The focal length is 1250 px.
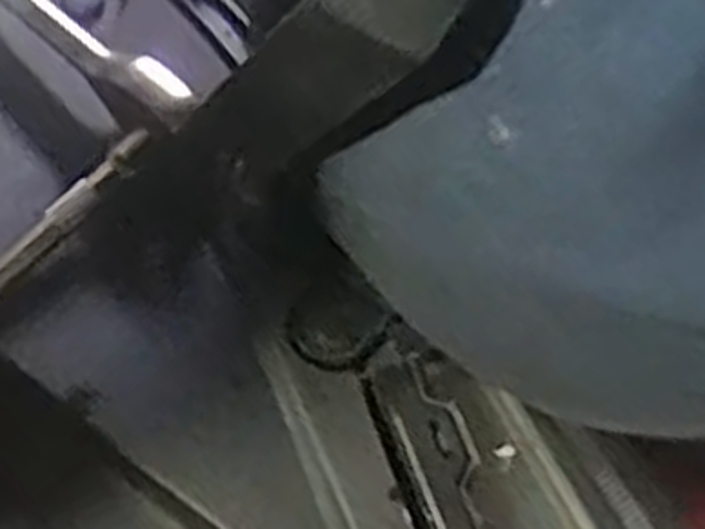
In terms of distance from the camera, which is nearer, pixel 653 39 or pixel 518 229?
pixel 653 39

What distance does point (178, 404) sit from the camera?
0.439 m

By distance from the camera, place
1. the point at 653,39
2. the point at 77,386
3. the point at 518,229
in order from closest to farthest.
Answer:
the point at 653,39 < the point at 518,229 < the point at 77,386

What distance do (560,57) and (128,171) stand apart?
0.222 meters

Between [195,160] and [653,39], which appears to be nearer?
[653,39]

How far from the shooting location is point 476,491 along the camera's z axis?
43.5 cm

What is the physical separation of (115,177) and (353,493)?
0.147m

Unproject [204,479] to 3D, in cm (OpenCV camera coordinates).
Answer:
(-5.2, 7.5, 43.3)

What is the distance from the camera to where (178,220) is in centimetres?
45.7

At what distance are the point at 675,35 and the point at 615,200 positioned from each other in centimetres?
5.0

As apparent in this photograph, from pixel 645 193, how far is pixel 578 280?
1.96 inches

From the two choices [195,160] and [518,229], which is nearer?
[518,229]

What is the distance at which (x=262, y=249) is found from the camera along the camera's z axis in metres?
0.455

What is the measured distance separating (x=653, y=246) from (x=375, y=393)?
0.543 ft

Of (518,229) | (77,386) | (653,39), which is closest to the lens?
(653,39)

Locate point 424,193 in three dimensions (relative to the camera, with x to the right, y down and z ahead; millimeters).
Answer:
(19, -19, 345)

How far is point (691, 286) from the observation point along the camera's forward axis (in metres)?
0.308

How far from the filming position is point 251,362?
446 millimetres

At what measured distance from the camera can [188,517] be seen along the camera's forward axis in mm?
431

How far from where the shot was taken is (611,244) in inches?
12.34

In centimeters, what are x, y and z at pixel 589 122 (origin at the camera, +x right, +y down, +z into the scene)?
(5.1, -3.1, 28.4)

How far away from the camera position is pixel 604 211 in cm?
30.4

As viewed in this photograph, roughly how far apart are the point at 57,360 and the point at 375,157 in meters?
0.157
